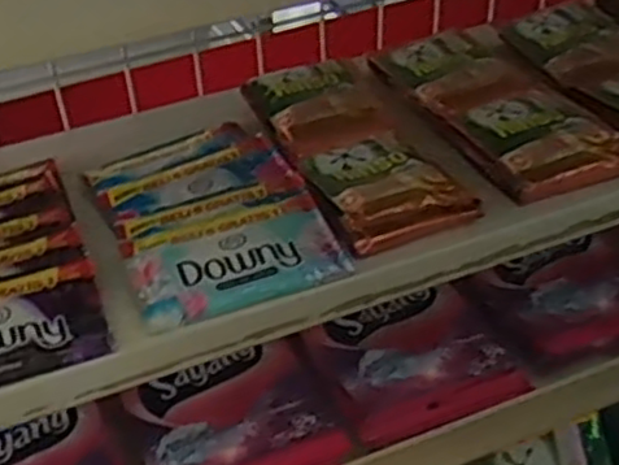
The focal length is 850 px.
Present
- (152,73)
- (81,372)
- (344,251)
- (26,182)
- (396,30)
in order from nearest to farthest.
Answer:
(81,372), (344,251), (26,182), (152,73), (396,30)

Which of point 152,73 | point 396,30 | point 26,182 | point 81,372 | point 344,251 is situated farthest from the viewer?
point 396,30

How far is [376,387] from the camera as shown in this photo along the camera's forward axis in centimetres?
56.0

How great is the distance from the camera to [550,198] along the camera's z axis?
0.500 meters

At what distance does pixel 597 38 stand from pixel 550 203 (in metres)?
0.207

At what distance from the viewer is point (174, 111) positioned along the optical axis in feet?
2.001

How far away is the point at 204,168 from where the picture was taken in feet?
1.733

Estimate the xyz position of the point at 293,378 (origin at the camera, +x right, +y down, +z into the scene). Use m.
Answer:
(-0.010, 0.098, 0.569)

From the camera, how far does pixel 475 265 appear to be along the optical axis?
19.27 inches

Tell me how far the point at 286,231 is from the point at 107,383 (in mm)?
130

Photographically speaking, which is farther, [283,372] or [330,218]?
[283,372]

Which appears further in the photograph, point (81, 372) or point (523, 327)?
point (523, 327)

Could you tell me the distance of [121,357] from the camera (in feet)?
1.374

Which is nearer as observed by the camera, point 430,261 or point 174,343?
point 174,343

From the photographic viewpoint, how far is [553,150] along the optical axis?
510mm

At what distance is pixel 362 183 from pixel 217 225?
0.088 m

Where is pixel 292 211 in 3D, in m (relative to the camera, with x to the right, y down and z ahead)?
(-0.010, -0.012, 0.496)

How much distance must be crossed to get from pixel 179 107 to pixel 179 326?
0.754 feet

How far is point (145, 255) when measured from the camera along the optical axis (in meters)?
0.461

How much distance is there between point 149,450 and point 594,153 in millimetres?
329

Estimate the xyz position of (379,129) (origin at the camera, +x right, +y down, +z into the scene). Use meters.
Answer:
(0.045, -0.067, 0.555)

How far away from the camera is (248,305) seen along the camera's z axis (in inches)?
17.26

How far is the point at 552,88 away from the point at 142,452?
0.359 meters
